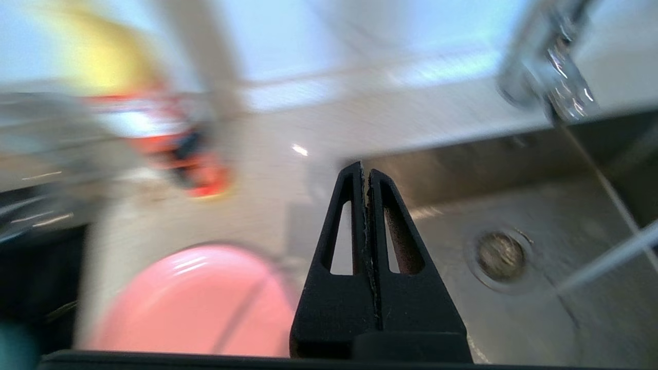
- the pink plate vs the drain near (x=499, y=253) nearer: the pink plate
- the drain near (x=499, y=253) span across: 82 millimetres
